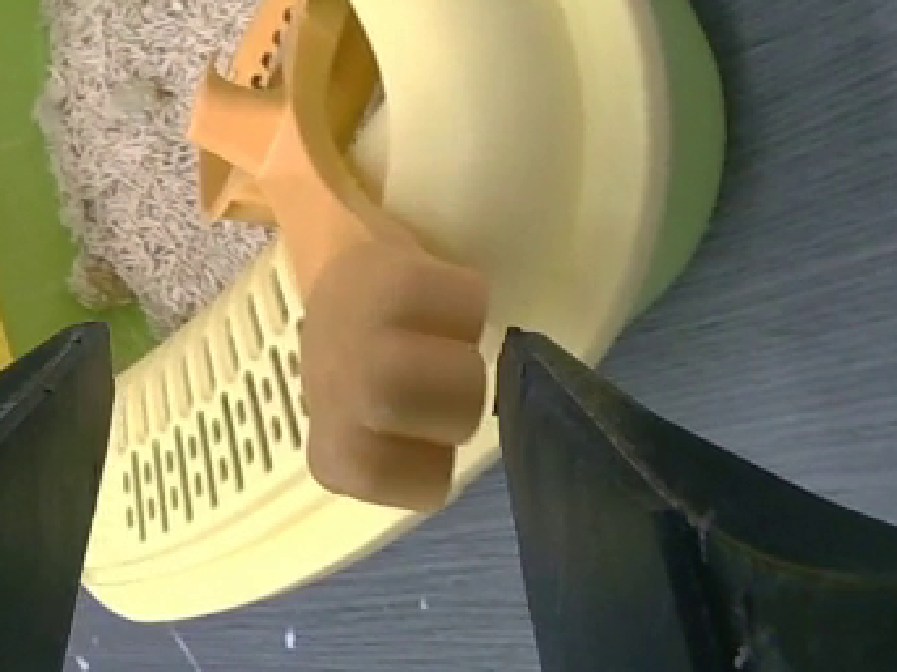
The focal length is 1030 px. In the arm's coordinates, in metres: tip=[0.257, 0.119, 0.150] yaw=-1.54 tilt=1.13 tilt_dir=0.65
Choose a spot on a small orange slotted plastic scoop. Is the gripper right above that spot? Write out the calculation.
Small orange slotted plastic scoop: pixel (393, 315)
Going straight down, the gripper lands at: (329, 348)
Gap right in the image ≈ 0.011 m
Gap up in the image ≈ 0.006 m
Image right, in the arm's axes = (cos(yaw), sin(yaw)) = (cos(-1.54), sin(-1.54)) = (0.031, -1.000)
Image up, in the arm's axes = (-sin(yaw), cos(yaw)) = (1.000, 0.031)
Move = gap right · image right + gap up · image up = 0.011 · (0.031, -1.000) + 0.006 · (1.000, 0.031) = (0.006, -0.011) m
Goal = tip + move = (0.257, 0.119) + (0.006, -0.011) = (0.263, 0.108) m
Distance to move = √(0.006² + (-0.011)²) = 0.013 m
Lined up (within 0.02 m)? 0.013 < 0.02, so yes
